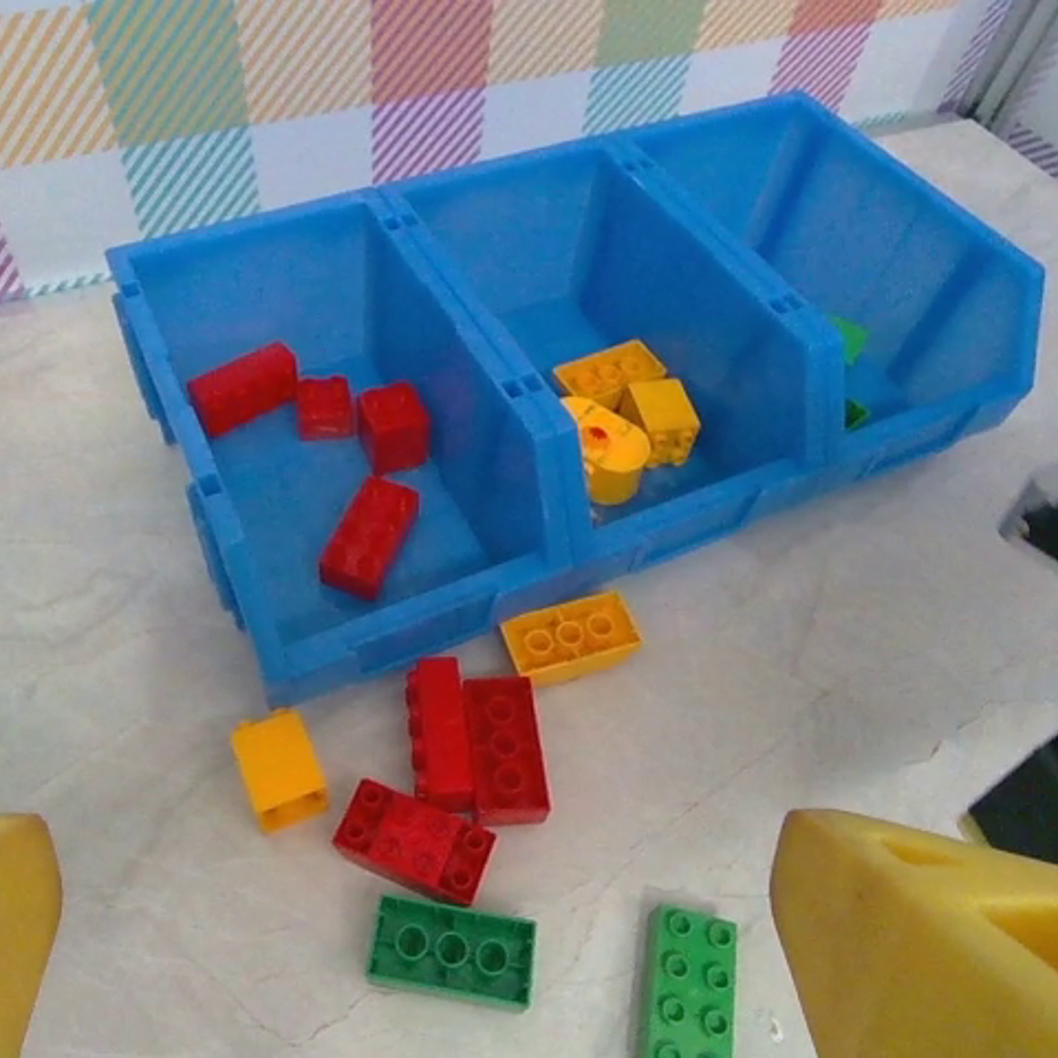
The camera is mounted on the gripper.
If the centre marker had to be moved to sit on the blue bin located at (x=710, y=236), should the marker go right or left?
right

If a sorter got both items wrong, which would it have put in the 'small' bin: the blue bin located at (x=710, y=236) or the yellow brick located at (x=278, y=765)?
the blue bin

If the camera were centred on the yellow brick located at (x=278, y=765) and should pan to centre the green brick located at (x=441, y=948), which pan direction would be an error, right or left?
left

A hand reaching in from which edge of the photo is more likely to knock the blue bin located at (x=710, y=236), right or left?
right

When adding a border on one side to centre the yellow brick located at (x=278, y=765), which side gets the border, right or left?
left

